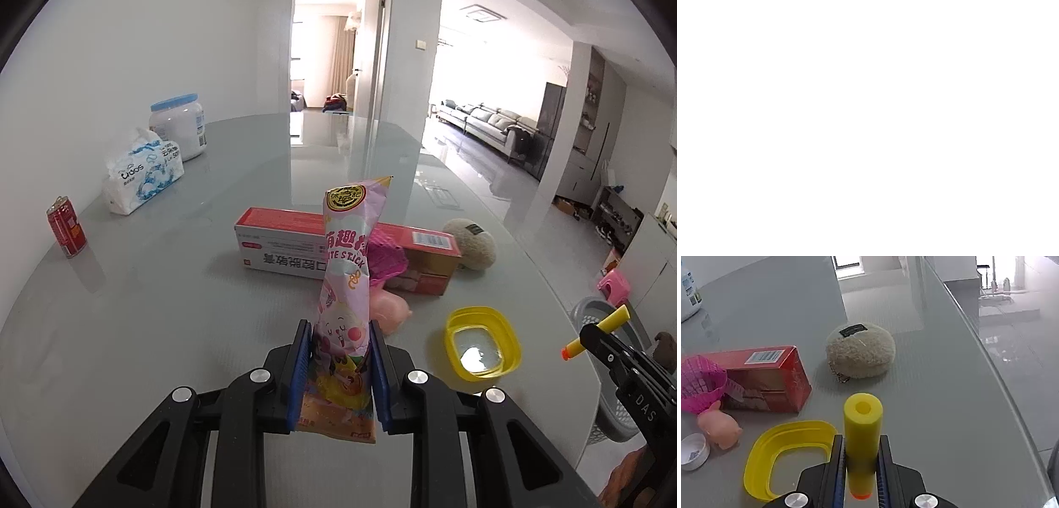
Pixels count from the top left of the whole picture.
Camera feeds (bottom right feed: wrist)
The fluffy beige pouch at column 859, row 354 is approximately 6.5 centimeters in width.
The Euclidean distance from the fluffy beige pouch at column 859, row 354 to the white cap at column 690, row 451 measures 18.9 centimeters.
